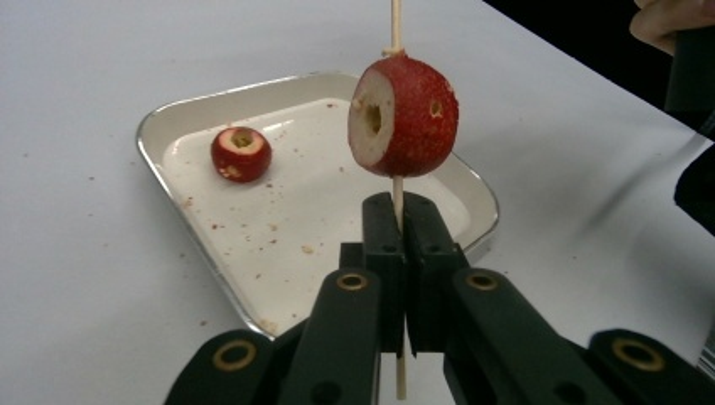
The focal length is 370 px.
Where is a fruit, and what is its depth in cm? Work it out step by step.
Position in the image: (403, 115)
Endpoints: (393, 177), (413, 60)
Apparent size = sqrt((413 - 393)**2 + (177 - 60)**2) = 119 px
True size ~ 2.5 cm
Depth = focal length * true size / apparent size = 370 * 2.5 / 119 = 7.8 cm
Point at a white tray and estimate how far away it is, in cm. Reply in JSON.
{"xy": [268, 225], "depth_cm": 17.5}
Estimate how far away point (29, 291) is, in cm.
13.5
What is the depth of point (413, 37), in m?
0.364
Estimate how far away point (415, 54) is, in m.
0.342
